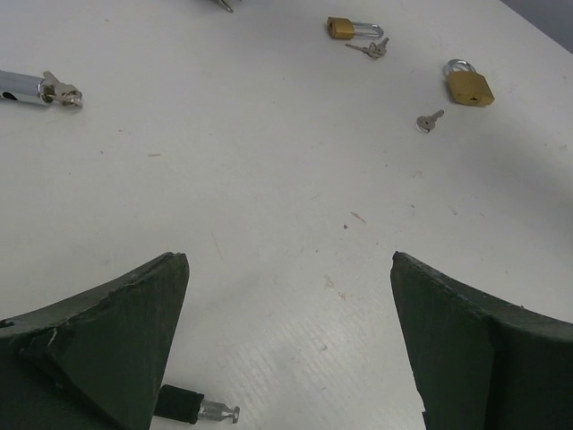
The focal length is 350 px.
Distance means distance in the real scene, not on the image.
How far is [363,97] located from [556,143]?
0.780 feet

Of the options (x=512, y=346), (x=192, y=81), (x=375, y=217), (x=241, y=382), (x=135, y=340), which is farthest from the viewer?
(x=192, y=81)

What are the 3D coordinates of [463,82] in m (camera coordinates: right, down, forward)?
(0.205, -0.158, 0.405)

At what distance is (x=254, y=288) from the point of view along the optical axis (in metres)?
0.257

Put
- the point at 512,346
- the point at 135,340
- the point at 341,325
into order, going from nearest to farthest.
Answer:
1. the point at 512,346
2. the point at 135,340
3. the point at 341,325

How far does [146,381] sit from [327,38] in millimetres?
419

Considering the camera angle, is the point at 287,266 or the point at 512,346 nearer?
the point at 512,346

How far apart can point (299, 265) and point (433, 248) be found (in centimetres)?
12.2

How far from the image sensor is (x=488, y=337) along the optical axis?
7.5 centimetres

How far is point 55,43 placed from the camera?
33.5 cm

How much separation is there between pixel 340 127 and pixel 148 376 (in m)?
0.296

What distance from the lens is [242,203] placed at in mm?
289

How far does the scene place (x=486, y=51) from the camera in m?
0.474

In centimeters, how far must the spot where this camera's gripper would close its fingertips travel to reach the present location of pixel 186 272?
4.5

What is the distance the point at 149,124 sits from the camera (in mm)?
309

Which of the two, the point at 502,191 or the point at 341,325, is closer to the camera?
the point at 341,325

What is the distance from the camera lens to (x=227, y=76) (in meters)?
0.356

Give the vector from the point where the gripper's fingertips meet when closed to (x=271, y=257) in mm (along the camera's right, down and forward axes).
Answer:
(-12, 12, 122)

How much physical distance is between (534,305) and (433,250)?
0.313ft

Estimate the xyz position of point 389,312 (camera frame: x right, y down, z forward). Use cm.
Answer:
(7.9, 7.2, 26.8)

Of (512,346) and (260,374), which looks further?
(260,374)

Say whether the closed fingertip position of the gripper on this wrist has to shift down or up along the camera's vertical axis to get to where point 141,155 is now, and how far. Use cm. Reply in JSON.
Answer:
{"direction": "up", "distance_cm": 7.1}

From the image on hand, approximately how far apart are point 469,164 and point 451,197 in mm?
55

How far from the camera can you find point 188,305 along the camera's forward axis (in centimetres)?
24.2

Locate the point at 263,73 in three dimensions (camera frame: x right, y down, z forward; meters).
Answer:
(-0.025, -0.152, 0.369)

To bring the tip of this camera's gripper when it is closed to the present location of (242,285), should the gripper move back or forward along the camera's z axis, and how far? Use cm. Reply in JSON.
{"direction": "forward", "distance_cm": 10.7}

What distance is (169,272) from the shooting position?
13.0 cm
